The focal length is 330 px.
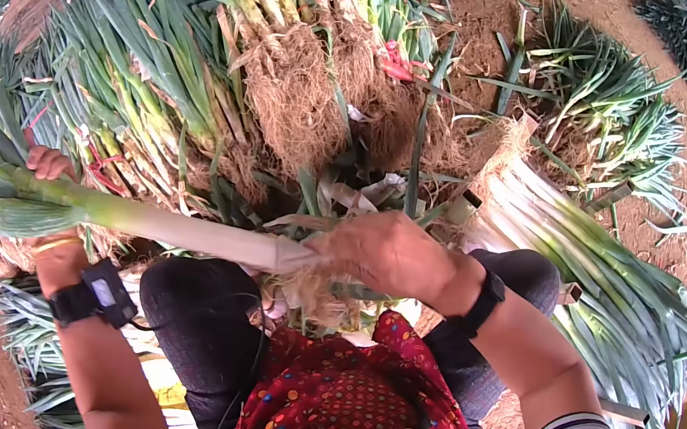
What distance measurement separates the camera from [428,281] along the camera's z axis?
27.9cm

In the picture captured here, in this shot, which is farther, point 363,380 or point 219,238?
point 363,380

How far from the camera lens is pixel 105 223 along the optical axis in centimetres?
23.6

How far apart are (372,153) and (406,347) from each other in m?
0.47

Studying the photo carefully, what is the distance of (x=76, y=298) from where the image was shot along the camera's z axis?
22.6 cm

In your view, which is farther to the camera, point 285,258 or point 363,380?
point 363,380

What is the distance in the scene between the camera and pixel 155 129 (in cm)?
70.6

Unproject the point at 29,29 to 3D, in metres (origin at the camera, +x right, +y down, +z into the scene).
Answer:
(-2.668, -1.692, 1.455)

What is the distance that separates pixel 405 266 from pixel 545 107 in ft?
3.61

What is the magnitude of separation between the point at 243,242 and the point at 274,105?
40.9 cm

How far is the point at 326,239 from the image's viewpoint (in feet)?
0.93

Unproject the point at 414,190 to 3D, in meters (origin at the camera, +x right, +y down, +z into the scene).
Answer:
(0.166, -0.054, 0.741)

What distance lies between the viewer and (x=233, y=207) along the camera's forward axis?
2.653 ft

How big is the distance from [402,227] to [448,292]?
76mm

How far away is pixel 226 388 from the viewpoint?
0.40m

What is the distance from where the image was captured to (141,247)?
81.2 cm

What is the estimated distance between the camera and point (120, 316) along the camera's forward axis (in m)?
0.24

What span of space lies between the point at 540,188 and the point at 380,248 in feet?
2.00

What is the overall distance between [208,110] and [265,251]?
1.935 ft

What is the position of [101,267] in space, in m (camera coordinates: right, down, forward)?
(-0.225, 0.052, 0.241)
